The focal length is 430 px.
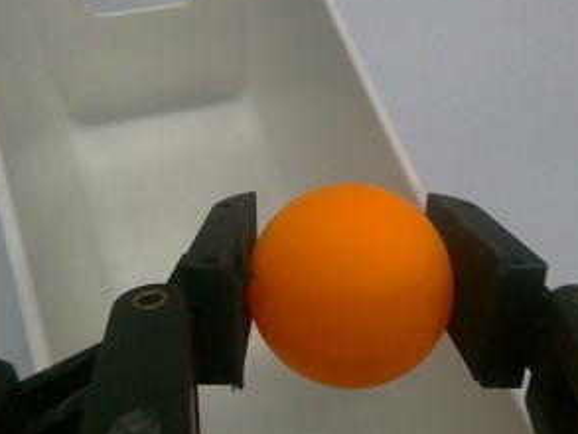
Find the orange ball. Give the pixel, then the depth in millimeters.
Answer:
(352, 285), 79 millimeters

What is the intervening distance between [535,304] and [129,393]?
0.219 ft

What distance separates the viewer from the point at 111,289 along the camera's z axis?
17.9 centimetres

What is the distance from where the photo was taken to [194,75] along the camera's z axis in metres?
0.20

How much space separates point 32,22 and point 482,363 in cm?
17.2

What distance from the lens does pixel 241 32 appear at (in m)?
0.18

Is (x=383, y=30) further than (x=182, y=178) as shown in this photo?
Yes

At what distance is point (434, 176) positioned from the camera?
0.23m

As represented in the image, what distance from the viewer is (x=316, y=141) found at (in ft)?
0.53

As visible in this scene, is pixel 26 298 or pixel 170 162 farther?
pixel 170 162

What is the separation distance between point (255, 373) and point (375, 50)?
0.638ft

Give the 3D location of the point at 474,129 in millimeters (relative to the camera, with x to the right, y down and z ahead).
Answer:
(108, -51, 246)

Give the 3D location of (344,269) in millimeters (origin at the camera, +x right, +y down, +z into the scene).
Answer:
(10, 10, 80)

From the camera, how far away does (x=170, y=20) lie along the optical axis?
17.0 centimetres

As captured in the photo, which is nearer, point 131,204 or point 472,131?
point 131,204

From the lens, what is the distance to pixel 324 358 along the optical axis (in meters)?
0.08

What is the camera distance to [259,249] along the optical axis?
0.297 ft

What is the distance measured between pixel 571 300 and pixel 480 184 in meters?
0.18
